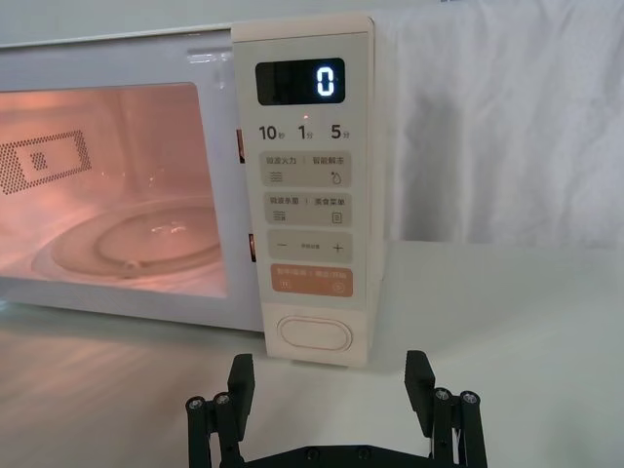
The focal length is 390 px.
How far from the camera would you say the button seen at (302,331) is?

about 0.291 metres

Longest visible extent of the button seen at (302,331)?

about 0.057 metres

